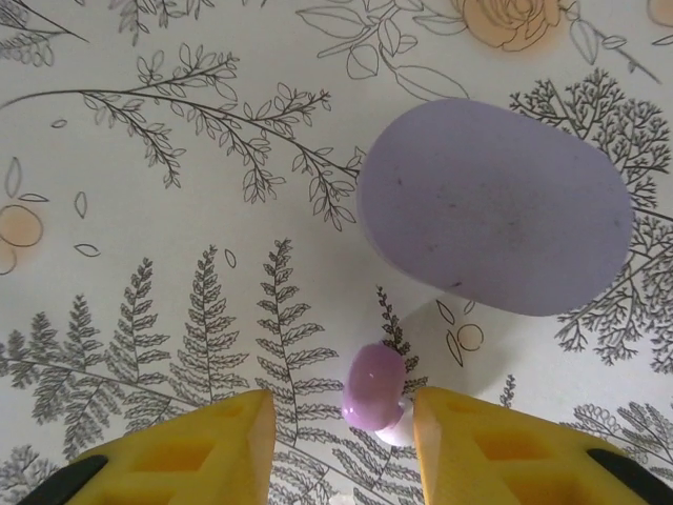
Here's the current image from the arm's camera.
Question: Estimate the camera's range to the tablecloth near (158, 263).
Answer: 111 mm

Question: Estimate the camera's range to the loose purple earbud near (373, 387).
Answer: 100 mm

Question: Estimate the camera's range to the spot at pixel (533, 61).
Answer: 108 mm

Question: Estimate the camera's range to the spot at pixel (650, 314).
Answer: 111 mm

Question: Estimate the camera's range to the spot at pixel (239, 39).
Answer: 108 mm

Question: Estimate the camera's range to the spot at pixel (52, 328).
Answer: 112 mm

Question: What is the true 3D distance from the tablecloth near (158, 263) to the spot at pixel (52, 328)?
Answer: 35 mm

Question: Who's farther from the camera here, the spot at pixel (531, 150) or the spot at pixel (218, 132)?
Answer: the spot at pixel (218, 132)

